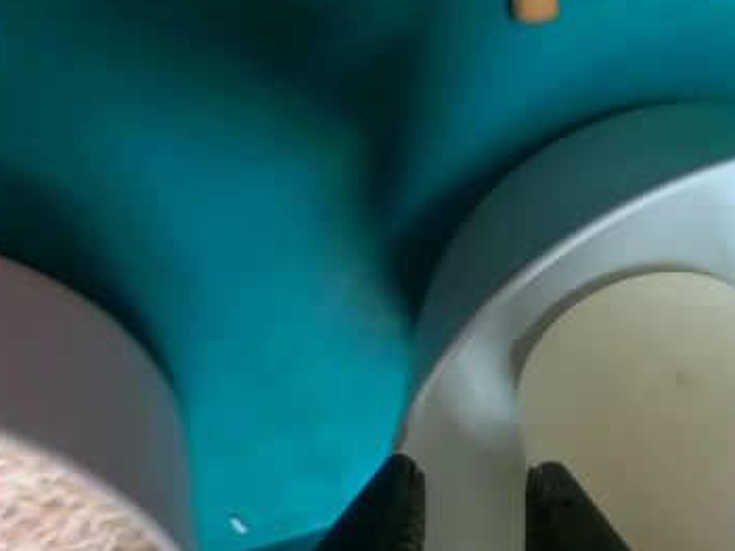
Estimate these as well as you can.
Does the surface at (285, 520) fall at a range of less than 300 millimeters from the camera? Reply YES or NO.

YES.

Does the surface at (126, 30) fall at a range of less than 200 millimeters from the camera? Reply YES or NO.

YES.

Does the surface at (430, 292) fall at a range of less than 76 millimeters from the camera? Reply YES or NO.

NO.

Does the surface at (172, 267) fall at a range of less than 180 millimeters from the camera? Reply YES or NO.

YES.

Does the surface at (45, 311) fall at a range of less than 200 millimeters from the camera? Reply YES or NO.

YES.

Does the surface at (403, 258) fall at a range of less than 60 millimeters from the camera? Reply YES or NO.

NO.

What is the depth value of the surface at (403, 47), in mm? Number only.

115

